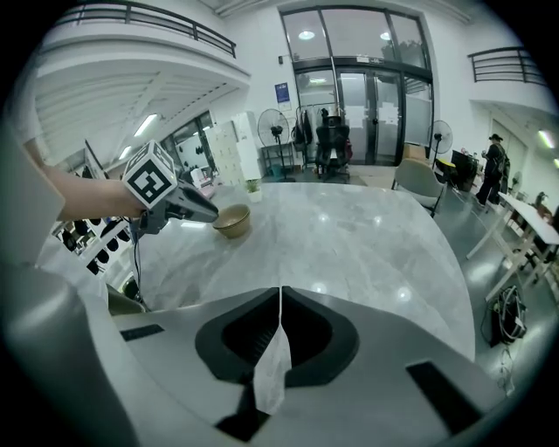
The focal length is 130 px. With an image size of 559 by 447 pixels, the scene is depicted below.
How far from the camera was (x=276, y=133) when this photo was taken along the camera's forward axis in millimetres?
2068

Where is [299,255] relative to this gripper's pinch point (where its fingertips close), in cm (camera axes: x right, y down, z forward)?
(4.5, 1.9, 17.6)

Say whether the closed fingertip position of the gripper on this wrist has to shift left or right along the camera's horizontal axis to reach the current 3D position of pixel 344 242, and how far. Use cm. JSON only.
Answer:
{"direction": "right", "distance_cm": 15.2}

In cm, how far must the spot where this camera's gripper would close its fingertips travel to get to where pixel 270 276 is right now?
15.7

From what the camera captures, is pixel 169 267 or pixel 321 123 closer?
pixel 169 267

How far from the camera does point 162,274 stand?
288 mm

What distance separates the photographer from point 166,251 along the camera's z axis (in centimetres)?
37.2

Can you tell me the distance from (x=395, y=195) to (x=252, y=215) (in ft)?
1.750

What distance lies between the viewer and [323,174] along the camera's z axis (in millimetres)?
2651

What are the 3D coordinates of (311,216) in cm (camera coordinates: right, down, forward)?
(8.8, -1.7, 38.3)

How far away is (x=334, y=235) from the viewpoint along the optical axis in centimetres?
30.9

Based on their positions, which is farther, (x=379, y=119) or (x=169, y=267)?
(x=379, y=119)

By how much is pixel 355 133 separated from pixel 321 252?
11.788ft

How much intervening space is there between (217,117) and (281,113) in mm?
1793

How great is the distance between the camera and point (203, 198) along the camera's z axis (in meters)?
0.275

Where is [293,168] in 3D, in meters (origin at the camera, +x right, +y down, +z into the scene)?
(0.291, -1.370, 3.206)

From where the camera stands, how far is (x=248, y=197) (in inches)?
22.42

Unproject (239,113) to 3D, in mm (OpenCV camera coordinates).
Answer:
(-964, -2512, 2453)

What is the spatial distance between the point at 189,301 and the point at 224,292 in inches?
3.49

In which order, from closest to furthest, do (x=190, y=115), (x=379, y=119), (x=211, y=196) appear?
(x=211, y=196), (x=379, y=119), (x=190, y=115)

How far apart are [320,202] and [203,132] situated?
482.0 centimetres

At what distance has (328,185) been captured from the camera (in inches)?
21.16

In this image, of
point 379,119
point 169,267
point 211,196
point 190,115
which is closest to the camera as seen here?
point 169,267

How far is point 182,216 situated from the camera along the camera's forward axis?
226mm

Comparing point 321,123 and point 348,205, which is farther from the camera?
point 321,123

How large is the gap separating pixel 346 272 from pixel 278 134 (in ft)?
8.291

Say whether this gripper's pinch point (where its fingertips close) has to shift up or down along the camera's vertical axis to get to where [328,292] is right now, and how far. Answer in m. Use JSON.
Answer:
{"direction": "down", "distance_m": 0.067}
